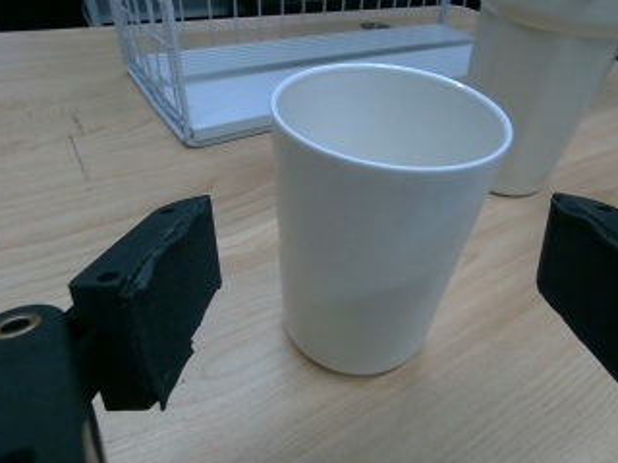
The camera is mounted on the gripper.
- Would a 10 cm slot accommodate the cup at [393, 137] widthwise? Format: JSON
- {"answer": true}
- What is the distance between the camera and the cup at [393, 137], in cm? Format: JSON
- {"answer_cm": 17}
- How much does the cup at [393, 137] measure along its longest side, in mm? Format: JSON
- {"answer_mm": 120}
